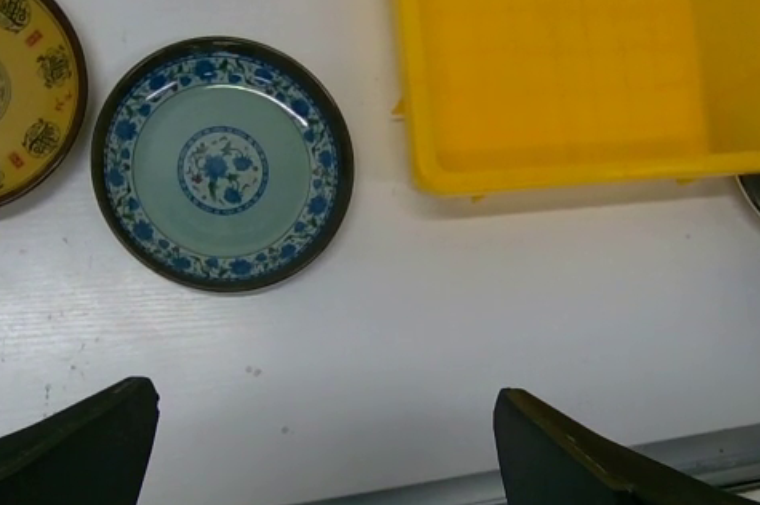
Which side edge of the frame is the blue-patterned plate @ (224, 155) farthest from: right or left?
right

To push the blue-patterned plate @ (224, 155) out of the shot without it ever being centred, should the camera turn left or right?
right

